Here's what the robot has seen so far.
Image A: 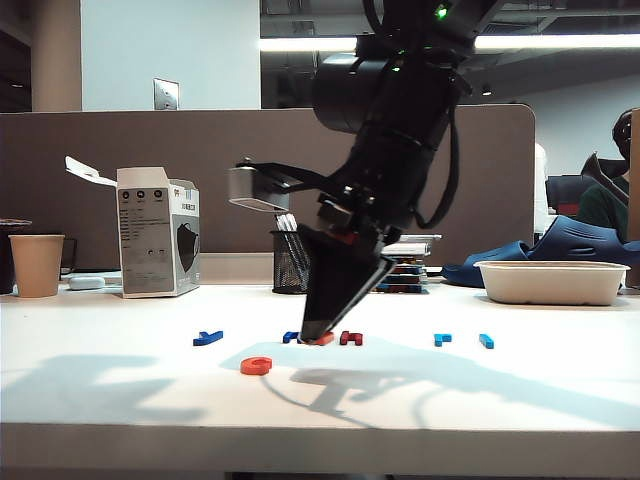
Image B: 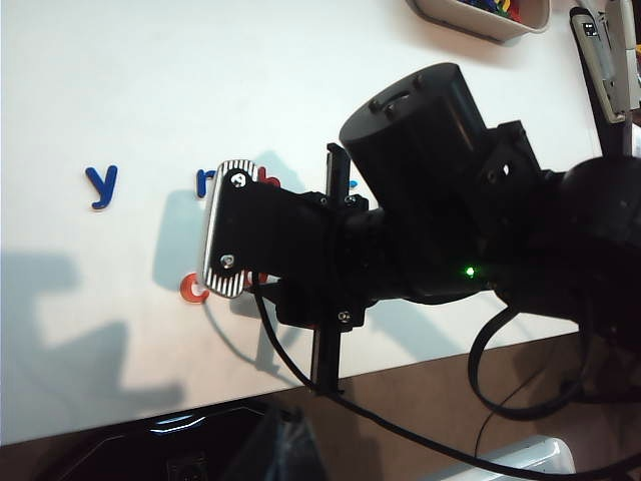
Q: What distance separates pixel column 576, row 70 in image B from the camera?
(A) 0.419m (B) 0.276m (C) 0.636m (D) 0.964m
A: C
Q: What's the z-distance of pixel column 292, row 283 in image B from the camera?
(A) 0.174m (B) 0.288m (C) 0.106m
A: B
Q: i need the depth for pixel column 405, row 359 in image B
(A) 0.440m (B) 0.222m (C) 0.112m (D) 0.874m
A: A
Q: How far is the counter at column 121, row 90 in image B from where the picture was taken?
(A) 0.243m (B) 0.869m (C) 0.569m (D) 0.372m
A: D
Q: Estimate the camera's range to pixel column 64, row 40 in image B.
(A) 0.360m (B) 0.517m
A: A
